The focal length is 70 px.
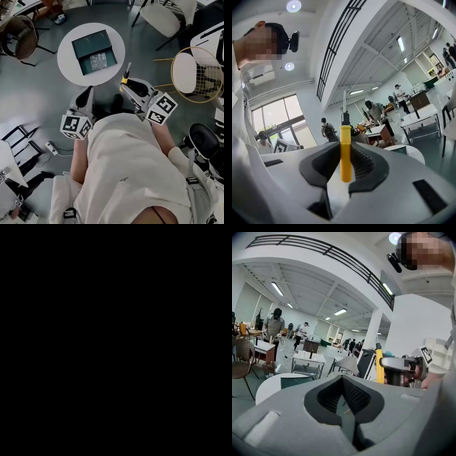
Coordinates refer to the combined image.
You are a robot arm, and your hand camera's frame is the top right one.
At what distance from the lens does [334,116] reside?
4.526m

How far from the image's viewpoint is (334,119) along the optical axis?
14.493ft

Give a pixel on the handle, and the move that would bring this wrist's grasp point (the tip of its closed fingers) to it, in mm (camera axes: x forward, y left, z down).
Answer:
(345,157), offset (-11, -5, 25)

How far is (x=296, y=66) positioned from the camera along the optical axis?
9.176ft

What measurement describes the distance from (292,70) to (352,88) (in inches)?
141.13

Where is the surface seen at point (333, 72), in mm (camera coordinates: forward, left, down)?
(1934, 343, -1284)

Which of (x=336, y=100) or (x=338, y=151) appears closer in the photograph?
(x=338, y=151)

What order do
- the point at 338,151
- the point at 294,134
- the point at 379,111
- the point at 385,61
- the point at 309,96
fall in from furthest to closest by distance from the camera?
the point at 309,96, the point at 294,134, the point at 385,61, the point at 379,111, the point at 338,151

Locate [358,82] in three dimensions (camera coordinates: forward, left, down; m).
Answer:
(3.498, -0.803, -1.687)

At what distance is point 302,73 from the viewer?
134.43 inches

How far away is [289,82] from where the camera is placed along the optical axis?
3286 mm

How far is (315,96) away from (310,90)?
560 millimetres

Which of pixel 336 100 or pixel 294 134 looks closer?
pixel 294 134

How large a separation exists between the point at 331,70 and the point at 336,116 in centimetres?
309.6

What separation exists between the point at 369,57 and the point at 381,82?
3.765 metres

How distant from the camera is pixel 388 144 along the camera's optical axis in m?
1.397

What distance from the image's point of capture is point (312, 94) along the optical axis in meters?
4.214

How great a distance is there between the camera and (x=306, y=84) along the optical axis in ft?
13.485
